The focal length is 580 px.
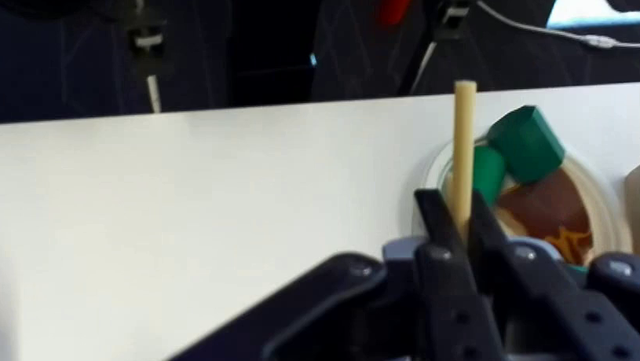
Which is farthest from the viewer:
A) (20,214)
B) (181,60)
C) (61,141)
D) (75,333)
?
(181,60)

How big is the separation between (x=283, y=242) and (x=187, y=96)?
3.370ft

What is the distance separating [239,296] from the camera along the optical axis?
0.34 metres

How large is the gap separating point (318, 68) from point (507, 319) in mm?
1336

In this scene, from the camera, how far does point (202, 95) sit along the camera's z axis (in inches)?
52.45

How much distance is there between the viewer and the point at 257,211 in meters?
0.37

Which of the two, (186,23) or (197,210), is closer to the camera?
(197,210)

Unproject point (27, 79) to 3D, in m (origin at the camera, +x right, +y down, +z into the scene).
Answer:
(-0.637, -0.222, 1.279)

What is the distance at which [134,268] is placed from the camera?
340 millimetres

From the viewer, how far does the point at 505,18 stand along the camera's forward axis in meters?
1.59

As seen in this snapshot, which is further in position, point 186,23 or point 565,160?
point 186,23

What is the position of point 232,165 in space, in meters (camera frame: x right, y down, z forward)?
(-0.058, -0.010, 0.383)

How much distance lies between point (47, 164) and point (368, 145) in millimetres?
208

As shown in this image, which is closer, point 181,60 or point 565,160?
point 565,160

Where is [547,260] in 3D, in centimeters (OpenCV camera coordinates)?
(5.0, 1.7, 12.5)

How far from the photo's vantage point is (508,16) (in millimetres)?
1597

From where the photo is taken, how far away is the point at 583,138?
446 mm

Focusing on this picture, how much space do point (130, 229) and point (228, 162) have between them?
7.4 centimetres

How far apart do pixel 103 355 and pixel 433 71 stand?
4.192 feet

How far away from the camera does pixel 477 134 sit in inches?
16.67

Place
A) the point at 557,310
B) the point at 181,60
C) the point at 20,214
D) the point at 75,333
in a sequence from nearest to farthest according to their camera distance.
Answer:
the point at 557,310, the point at 75,333, the point at 20,214, the point at 181,60

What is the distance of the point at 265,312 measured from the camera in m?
0.11

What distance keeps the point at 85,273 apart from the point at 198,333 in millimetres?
73
